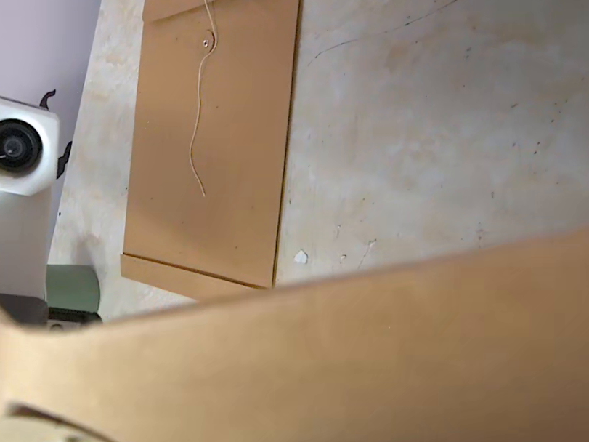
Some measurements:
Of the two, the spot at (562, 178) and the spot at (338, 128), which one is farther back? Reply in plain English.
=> Farther: the spot at (338, 128)
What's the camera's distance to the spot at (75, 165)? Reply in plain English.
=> Close to 68.0 cm.
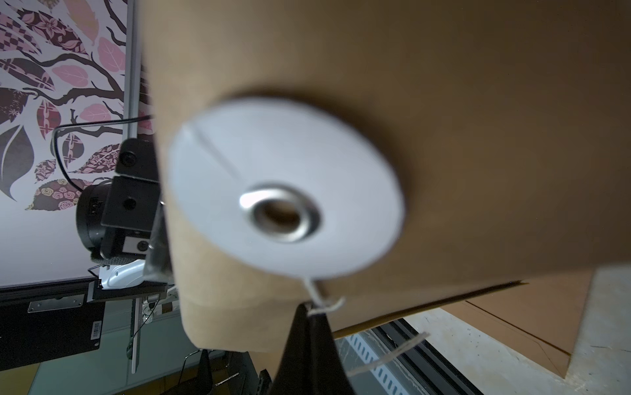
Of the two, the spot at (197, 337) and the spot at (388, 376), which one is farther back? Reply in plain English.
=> Farther: the spot at (388, 376)
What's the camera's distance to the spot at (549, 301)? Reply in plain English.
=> Close to 25.5 cm.
